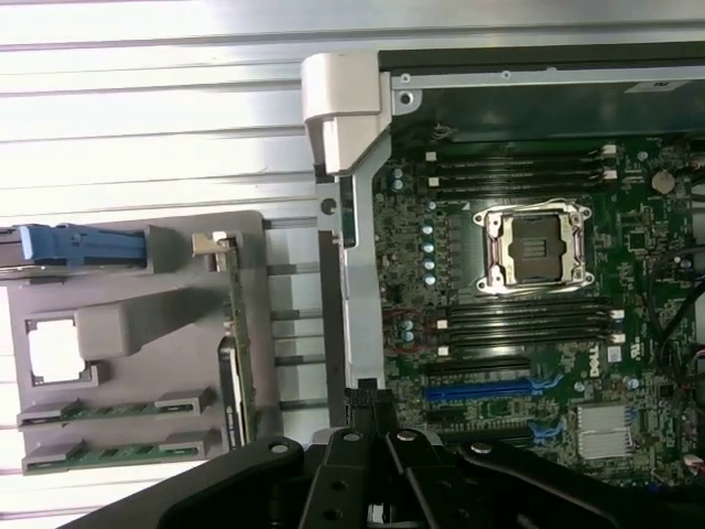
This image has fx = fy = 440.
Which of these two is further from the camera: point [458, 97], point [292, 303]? point [292, 303]
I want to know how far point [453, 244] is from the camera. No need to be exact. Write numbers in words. thirty-six centimetres
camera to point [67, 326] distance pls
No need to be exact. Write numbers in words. thirty-five centimetres
